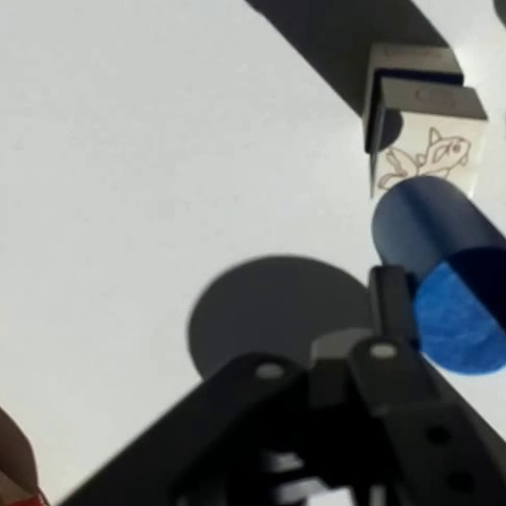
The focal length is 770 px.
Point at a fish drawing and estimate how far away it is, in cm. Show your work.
Pixel: (444, 155)
Edges: (388, 162), (470, 147)
Apparent size = √((470 - 388)² + (162 - 147)²) = 83 px
True size ≈ 2.4 cm
Distance from the camera = focal length · true size / apparent size = 770 · 2.4 / 83 = 22.3 cm
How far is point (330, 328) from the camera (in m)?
0.329
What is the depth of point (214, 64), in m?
0.271
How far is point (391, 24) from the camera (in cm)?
26.3
